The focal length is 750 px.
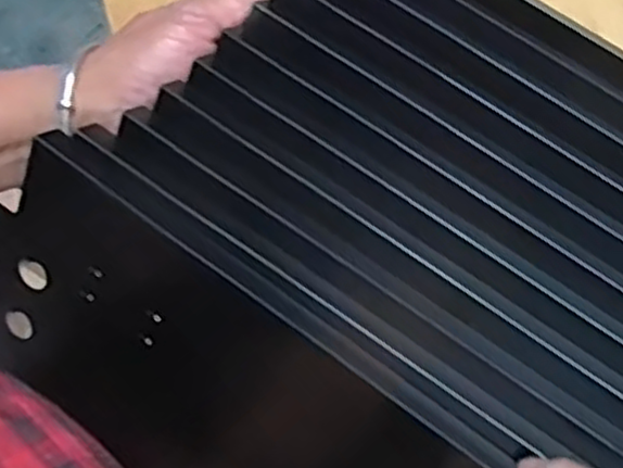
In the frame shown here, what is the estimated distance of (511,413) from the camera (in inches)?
12.09

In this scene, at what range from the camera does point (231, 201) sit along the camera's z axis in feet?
1.11

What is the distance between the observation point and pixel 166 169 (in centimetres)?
33.7

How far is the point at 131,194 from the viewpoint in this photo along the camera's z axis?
338mm

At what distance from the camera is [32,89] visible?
13.37 inches

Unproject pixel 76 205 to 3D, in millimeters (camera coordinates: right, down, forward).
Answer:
(-100, -14, 354)

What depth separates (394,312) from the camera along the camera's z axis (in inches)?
12.84

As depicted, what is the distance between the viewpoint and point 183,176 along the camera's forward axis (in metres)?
0.34

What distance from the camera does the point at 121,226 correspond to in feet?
1.22

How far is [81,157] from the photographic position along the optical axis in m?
0.33
